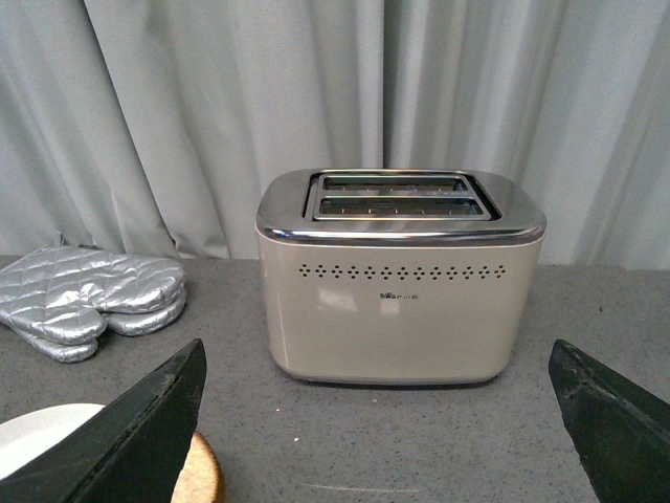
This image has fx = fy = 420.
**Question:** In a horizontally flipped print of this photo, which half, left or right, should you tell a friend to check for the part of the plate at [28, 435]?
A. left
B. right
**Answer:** B. right

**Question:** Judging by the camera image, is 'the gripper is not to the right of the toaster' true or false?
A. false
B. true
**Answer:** B. true

